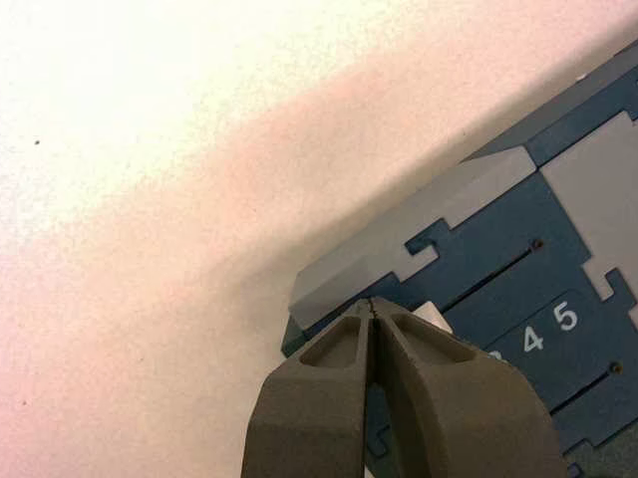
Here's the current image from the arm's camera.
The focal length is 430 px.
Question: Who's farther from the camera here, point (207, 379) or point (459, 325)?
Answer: point (207, 379)

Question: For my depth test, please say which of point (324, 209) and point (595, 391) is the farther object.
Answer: point (324, 209)

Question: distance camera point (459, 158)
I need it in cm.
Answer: 23.3

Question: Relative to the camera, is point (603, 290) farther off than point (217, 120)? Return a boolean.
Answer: false

